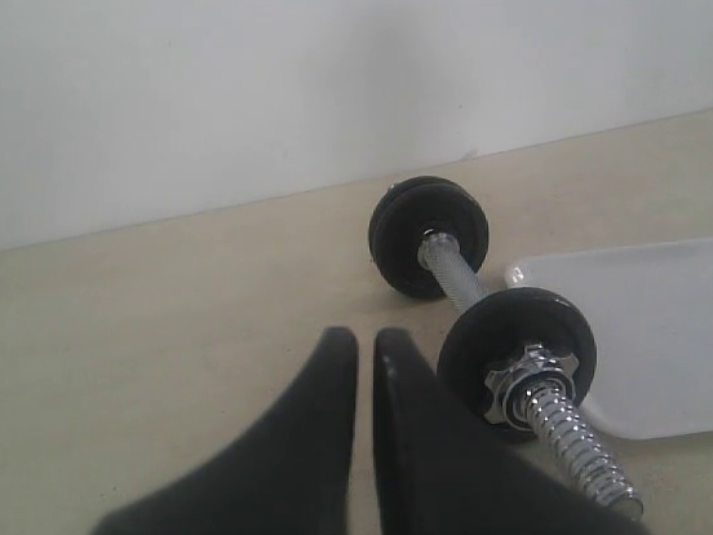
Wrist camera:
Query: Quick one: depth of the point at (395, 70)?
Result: 66.6 centimetres
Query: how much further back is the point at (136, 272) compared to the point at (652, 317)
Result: 13.9 centimetres
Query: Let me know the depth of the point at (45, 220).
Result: 66.0 centimetres
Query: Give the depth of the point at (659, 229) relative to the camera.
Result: 56.8 centimetres
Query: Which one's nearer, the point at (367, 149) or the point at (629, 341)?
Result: the point at (629, 341)
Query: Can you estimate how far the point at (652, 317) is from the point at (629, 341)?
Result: 3.7 centimetres
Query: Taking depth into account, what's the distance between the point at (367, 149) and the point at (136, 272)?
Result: 27.8 centimetres
